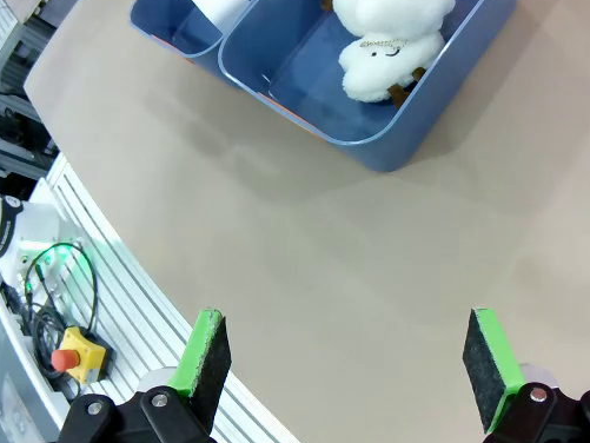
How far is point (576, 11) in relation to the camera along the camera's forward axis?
34.1 centimetres

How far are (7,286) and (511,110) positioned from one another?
108.3 centimetres

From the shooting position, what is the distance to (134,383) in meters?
0.665

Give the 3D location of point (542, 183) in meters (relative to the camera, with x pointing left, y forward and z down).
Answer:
(-0.217, 0.333, -0.034)

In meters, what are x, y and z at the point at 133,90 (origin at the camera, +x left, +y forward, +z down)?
(0.239, 0.579, -0.190)

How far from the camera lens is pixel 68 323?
30.23 inches

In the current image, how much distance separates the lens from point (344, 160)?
41.6 cm

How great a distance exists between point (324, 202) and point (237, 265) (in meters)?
0.113

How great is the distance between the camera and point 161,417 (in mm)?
87

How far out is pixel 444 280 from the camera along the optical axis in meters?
0.354

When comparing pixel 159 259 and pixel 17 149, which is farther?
pixel 17 149

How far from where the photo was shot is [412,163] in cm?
38.7

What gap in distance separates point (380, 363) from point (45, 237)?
0.731 meters

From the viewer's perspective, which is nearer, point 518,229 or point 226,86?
point 518,229

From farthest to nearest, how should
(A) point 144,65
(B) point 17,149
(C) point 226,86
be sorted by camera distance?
1. (B) point 17,149
2. (A) point 144,65
3. (C) point 226,86

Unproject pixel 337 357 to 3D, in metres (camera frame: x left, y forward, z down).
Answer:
(-0.038, 0.379, 0.125)

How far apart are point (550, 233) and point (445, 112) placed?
0.151 meters

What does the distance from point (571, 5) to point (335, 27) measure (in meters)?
0.267

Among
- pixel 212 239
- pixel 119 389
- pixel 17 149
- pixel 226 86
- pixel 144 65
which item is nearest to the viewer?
pixel 212 239

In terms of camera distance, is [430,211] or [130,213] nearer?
[430,211]

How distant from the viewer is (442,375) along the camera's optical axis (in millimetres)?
337

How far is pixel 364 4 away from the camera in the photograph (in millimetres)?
321

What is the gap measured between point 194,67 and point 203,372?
50.1 cm
